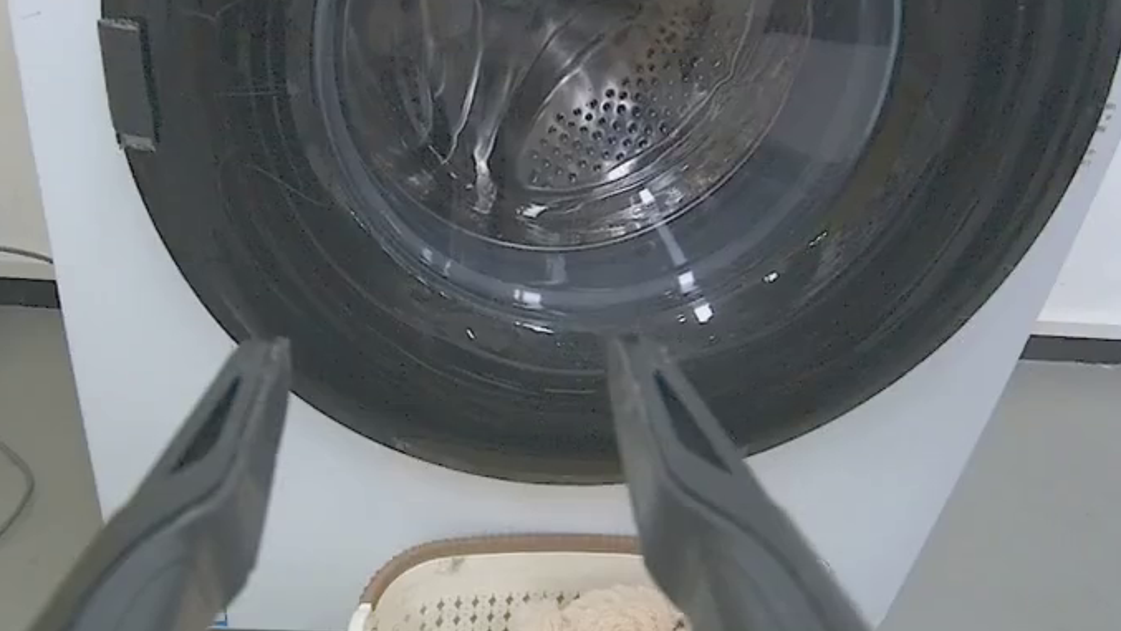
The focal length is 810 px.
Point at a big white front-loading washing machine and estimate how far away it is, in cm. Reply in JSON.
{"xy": [557, 42], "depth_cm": 45.5}
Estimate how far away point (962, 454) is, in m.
0.555
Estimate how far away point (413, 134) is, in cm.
47.4
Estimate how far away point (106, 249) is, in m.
0.462
